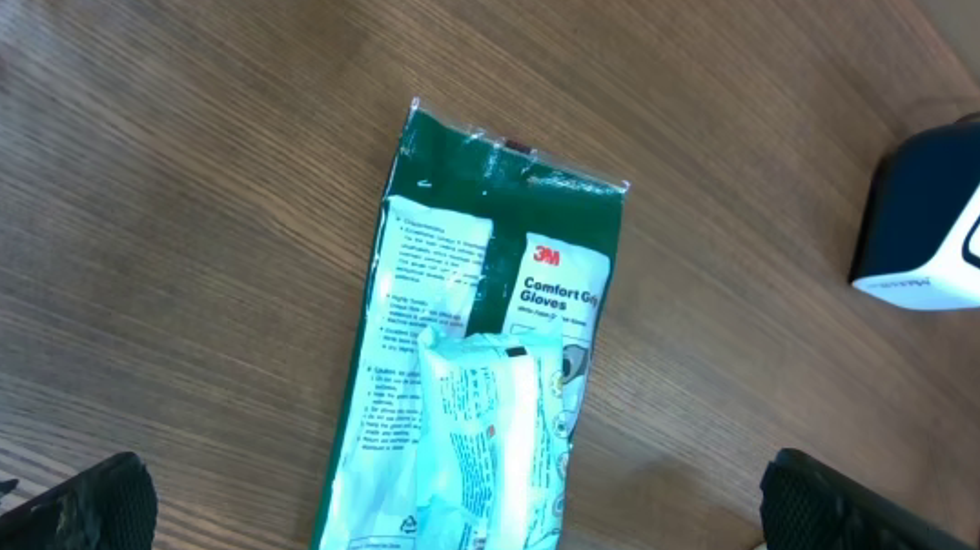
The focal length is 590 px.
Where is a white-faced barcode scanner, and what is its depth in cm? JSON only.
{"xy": [953, 223], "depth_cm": 35.5}
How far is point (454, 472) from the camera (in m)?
0.26
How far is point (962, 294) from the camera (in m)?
0.38
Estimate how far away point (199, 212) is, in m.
0.25
